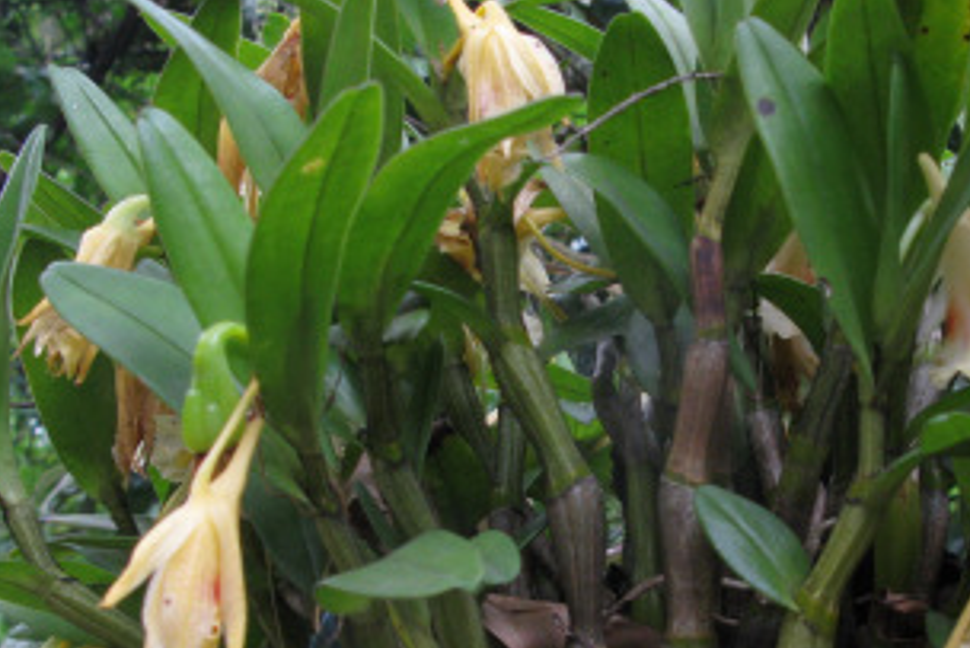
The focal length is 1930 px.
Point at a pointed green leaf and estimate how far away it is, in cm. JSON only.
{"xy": [307, 260], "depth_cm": 49.4}
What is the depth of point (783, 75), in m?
0.536
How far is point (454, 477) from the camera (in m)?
0.652
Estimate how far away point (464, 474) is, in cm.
65.2
